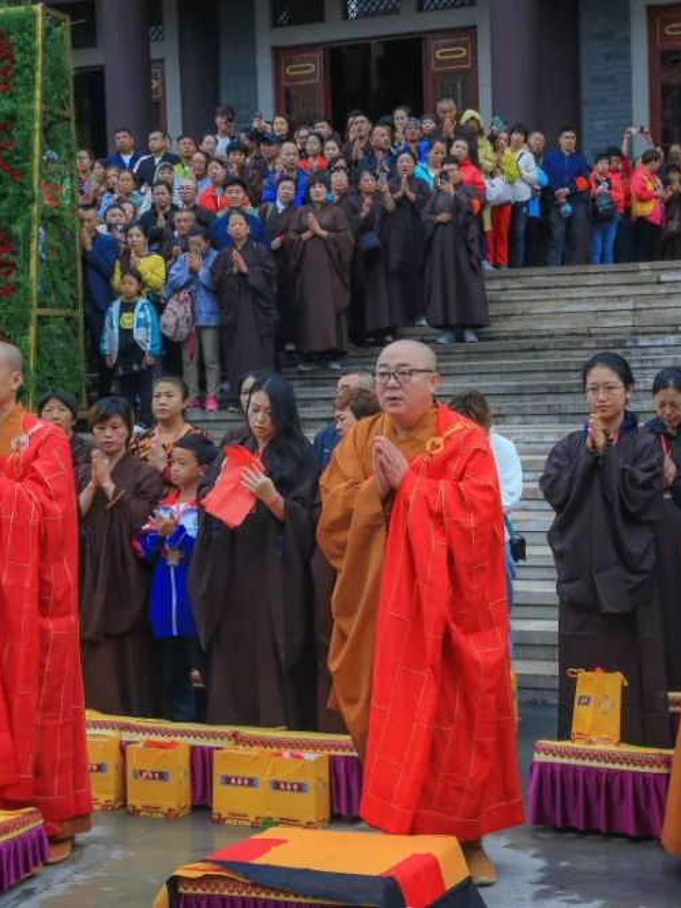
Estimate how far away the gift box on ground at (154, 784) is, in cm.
658.6
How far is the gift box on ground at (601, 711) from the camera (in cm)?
630.5
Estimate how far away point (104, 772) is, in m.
6.703
